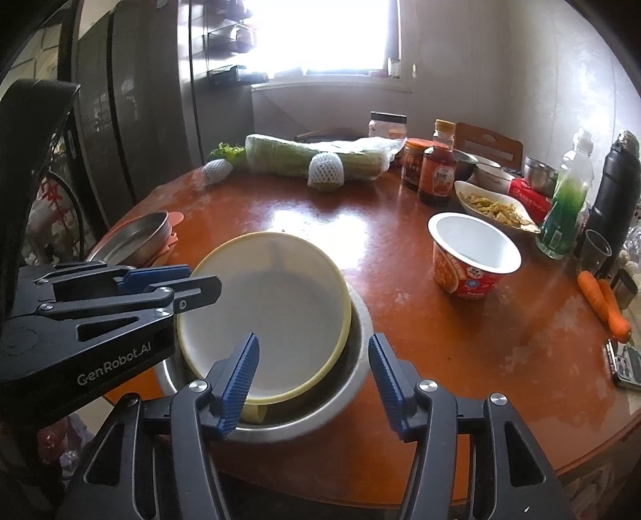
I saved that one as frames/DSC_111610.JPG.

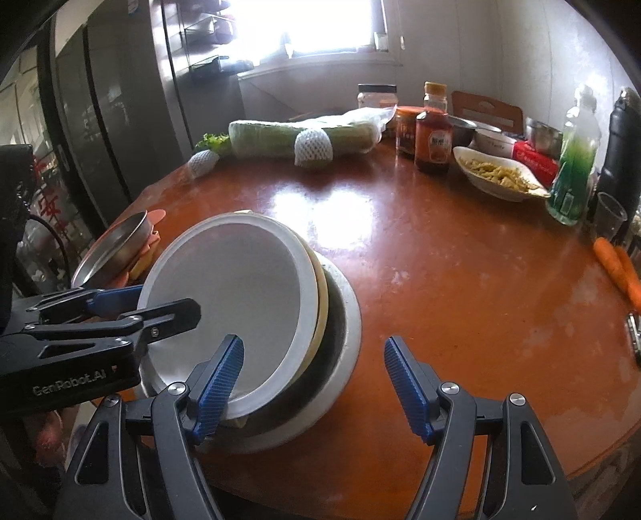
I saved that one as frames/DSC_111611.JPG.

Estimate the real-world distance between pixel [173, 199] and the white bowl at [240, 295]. 35.6 cm
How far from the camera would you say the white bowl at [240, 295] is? 14.6 cm
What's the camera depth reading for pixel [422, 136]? 31.3 cm
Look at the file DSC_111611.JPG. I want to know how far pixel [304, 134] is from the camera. 34.3 cm
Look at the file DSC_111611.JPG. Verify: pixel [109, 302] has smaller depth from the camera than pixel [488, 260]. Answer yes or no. yes
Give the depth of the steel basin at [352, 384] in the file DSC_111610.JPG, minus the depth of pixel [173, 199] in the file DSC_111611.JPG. -26.4 cm
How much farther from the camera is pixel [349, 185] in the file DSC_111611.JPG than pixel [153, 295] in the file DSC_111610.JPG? 23.6 cm
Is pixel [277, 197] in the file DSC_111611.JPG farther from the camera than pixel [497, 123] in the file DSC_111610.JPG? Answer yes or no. no
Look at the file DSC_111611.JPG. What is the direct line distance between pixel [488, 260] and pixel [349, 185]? 20.9 cm
